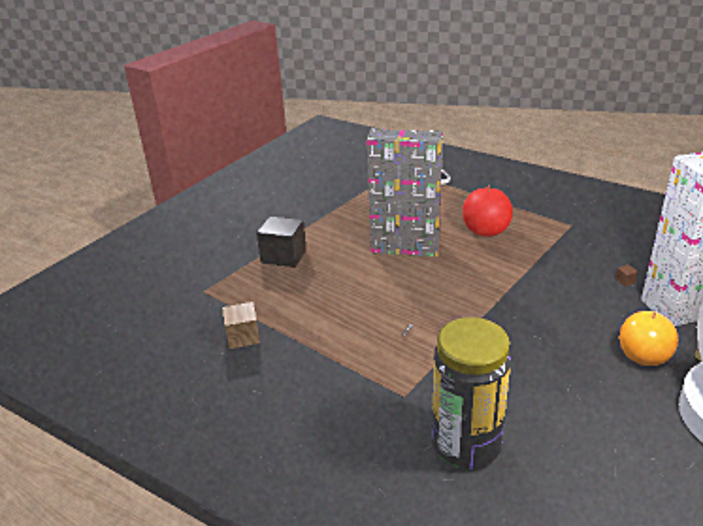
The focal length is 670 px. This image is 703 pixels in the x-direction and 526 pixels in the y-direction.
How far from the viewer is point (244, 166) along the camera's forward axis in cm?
121.9

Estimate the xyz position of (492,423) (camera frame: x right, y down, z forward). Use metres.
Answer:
(0.130, 0.147, 0.615)

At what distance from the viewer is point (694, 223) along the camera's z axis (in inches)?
28.38

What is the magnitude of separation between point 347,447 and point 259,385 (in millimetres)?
136

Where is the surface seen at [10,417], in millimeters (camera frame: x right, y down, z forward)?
(-814, 370, 1716)

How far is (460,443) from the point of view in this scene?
62.7 cm

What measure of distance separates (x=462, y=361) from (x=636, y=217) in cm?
58.4

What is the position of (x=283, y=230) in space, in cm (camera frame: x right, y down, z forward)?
(-9.1, -4.4, 93.2)

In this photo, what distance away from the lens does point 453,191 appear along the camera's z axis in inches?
43.80

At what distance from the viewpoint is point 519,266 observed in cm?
92.5

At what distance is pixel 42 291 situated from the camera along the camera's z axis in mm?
933

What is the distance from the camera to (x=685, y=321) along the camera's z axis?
2.635 ft

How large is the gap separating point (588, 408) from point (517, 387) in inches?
3.09

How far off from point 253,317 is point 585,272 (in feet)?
1.48

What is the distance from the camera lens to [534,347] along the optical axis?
0.79m

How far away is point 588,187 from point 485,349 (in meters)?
0.63

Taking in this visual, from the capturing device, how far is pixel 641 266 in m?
0.91
